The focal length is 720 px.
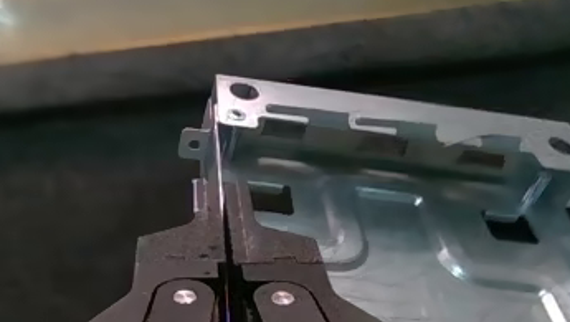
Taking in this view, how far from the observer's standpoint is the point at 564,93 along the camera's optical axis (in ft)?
0.854

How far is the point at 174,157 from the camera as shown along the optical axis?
226 millimetres

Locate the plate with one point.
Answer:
(527, 319)

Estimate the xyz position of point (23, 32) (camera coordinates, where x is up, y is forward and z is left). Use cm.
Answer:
(4.5, 24.3, 9.1)

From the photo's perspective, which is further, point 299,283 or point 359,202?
point 359,202

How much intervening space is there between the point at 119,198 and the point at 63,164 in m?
0.022

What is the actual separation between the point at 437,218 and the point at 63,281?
0.106m

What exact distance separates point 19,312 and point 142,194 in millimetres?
51

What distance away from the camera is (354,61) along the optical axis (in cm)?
24.6

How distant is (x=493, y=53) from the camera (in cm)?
25.5

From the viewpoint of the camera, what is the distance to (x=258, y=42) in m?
0.246

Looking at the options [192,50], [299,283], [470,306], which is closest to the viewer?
[299,283]

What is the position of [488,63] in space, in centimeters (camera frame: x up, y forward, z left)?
(3.2, 25.7, -6.7)

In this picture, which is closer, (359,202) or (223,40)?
(359,202)

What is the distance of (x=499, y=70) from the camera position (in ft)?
0.854

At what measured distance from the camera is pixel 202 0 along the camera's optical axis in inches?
10.03

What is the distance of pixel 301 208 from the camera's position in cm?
19.1

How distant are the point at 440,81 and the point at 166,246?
152 millimetres
